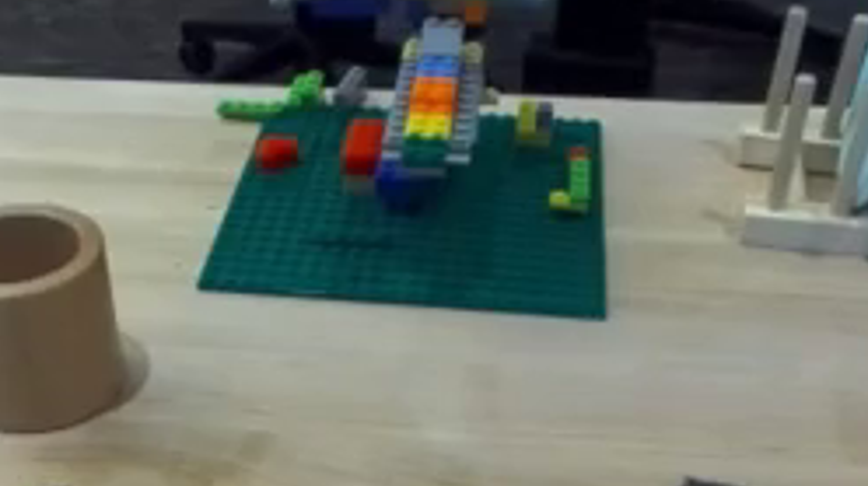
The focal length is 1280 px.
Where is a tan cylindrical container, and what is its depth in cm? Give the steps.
Position in the image: (15, 260)
Edge pixels: (6, 206), (46, 426)
Size in pixels = √((46 - 6)² + (426 - 206)²) = 224 px
Actual size ≈ 7.7 cm
Depth = focal length · actual size / size in pixels = 1280 · 7.7 / 224 = 44.0 cm
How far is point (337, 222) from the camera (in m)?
0.541
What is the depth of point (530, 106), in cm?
61.4
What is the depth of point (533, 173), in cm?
57.4
